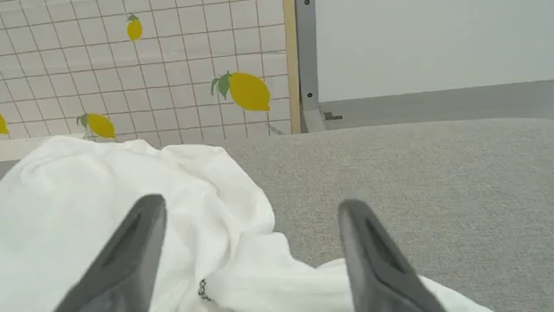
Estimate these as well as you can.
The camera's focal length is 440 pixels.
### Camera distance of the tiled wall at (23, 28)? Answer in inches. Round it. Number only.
32

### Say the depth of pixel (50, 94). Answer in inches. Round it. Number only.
35

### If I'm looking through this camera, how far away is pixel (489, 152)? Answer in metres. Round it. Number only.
0.36

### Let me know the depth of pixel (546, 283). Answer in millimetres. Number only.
243

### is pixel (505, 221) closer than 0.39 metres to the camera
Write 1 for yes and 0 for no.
1

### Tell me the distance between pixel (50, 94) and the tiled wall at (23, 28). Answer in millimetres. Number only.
141

